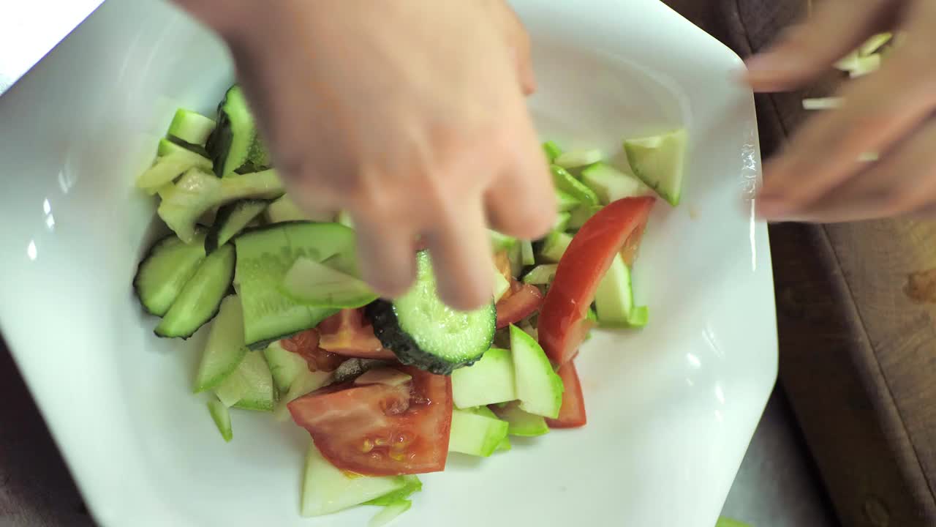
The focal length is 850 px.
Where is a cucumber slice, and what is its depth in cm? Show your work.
Location: (431, 326)
Edge pixels: (371, 304), (488, 347)
Span in the image = √((488 - 371)² + (347 - 304)²) = 125 px
Real span ≈ 4.0 cm
Depth = focal length × real span / span in the image = 850 × 4.0 / 125 = 27.2 cm
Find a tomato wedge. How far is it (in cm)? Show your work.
Location: (585, 274)
Edge pixels: (545, 353), (626, 199)
Span in the image = √((626 - 545)² + (353 - 199)²) = 174 px
Real span ≈ 6.2 cm
Depth = focal length × real span / span in the image = 850 × 6.2 / 174 = 30.3 cm
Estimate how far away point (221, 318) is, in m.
0.277
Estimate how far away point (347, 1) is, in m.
0.161
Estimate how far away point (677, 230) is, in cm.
32.0
